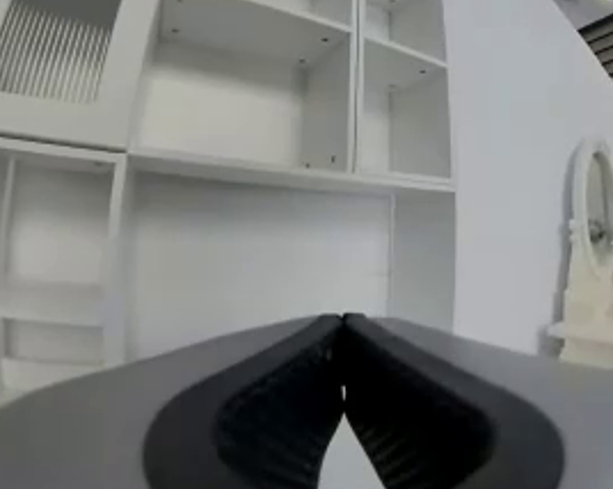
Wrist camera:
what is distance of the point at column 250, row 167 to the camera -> 57.5 centimetres
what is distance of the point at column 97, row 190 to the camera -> 70.5 centimetres
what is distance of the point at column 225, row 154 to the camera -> 77.5 centimetres
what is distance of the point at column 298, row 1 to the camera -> 79.8 centimetres
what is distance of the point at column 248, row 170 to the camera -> 59.3 centimetres
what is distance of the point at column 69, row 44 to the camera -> 41.9 centimetres
